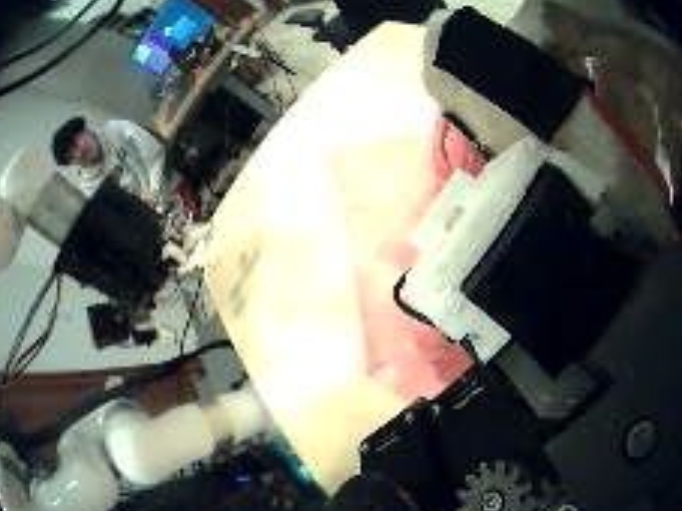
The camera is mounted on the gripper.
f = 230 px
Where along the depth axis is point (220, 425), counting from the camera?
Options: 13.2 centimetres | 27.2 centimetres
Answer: 27.2 centimetres
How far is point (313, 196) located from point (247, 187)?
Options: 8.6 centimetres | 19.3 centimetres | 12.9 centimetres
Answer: 19.3 centimetres
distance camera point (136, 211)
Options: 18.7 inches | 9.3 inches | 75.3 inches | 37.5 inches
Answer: 9.3 inches
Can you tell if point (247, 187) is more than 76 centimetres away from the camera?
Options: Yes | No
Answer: No
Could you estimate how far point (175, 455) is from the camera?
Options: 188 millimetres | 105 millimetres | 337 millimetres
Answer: 188 millimetres
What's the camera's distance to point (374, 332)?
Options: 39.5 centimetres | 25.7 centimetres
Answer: 25.7 centimetres
